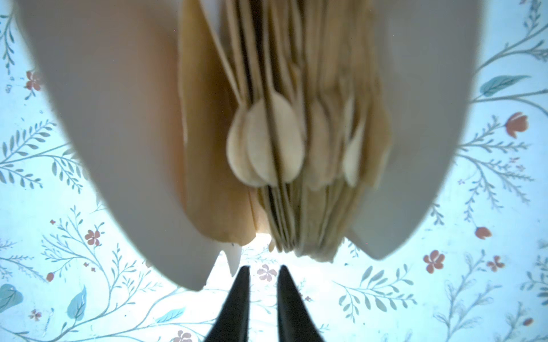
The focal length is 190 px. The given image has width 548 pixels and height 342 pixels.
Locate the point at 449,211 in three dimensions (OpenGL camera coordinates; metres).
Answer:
(0.136, -0.031, -0.141)

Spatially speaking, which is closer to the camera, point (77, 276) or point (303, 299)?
point (303, 299)

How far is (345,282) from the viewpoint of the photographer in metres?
0.150

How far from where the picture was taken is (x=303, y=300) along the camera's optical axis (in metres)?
0.070

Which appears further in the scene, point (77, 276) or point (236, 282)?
point (77, 276)

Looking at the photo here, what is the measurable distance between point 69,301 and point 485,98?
34.7 centimetres

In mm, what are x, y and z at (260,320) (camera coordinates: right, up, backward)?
(-3, -118, -156)

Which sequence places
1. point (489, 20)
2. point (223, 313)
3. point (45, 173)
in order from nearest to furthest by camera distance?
point (223, 313) → point (489, 20) → point (45, 173)

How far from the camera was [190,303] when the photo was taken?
0.156m

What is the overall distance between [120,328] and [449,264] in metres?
0.269

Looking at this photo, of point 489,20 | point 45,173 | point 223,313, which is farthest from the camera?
point 45,173

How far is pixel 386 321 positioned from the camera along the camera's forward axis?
15.4 cm

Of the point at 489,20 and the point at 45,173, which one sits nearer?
the point at 489,20

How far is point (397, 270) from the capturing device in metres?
0.148

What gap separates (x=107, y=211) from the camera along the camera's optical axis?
144 mm

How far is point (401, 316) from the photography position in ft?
0.501

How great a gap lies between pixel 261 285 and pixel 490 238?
0.574 ft

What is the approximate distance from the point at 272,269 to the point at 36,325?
207 millimetres

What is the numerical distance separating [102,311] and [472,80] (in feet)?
1.057

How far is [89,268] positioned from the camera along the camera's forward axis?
0.155 meters

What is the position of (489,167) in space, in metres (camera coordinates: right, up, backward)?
(0.160, 0.000, -0.136)

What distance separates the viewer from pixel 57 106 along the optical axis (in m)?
0.114
